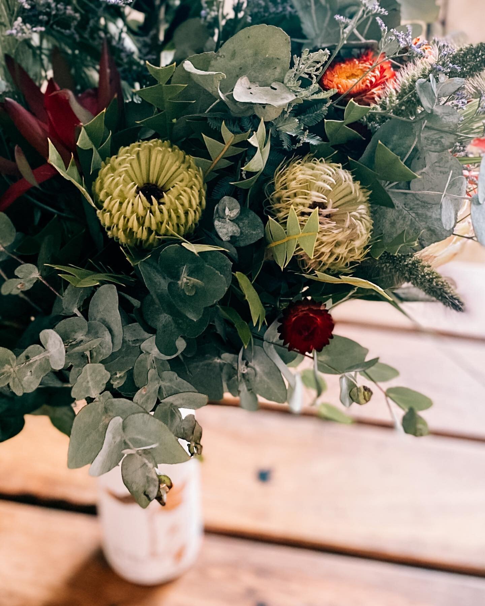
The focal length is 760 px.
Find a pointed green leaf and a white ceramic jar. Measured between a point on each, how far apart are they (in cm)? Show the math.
Pointed green leaf: at (348, 281), depth ≈ 43.1 cm
White ceramic jar: at (152, 527), depth ≈ 65.3 cm
Gap in the image plane ≈ 24.7 cm
Depth gap = 65.3 − 43.1 = 22.2 cm
Straight-line distance = √(gap in the image plane² + depth gap²) = √(24.7² + 22.2²) = 33.2 cm
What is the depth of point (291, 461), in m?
0.775
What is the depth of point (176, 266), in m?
0.444
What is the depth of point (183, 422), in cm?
45.9
